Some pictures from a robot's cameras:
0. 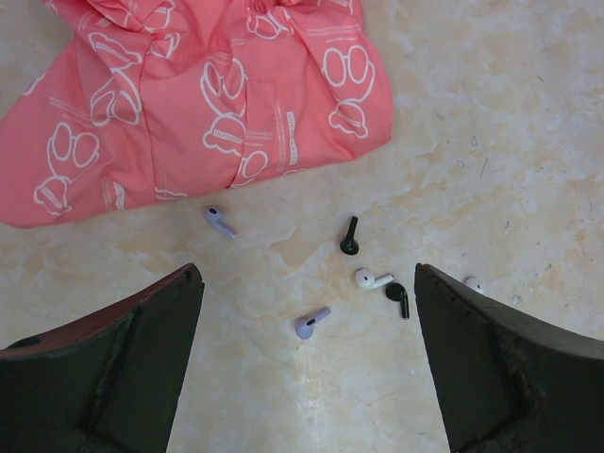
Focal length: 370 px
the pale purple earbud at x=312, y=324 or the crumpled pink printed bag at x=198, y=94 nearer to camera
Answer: the crumpled pink printed bag
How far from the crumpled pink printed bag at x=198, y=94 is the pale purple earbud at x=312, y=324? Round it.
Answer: 0.19 m
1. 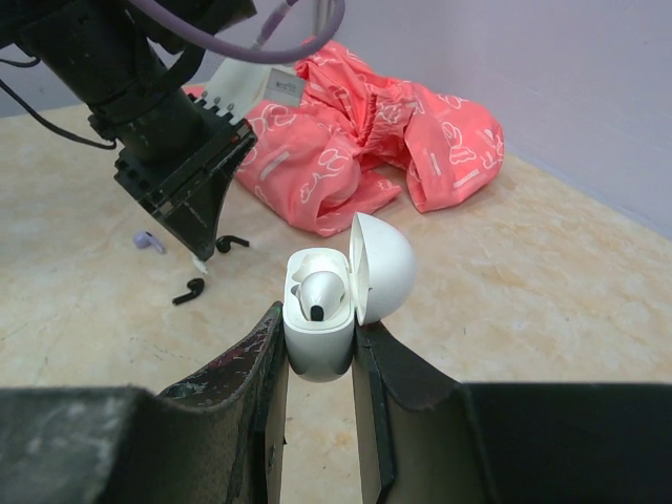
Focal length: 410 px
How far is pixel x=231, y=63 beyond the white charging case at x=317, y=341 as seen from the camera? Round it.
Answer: 0.20 m
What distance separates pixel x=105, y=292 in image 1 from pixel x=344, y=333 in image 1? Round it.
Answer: 0.31 m
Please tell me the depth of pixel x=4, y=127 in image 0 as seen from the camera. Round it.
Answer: 0.25 m
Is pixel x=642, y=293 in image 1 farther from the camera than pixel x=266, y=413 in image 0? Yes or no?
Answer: yes
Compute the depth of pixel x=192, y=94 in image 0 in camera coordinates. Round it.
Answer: 0.23 m
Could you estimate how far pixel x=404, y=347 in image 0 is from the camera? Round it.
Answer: 0.31 m
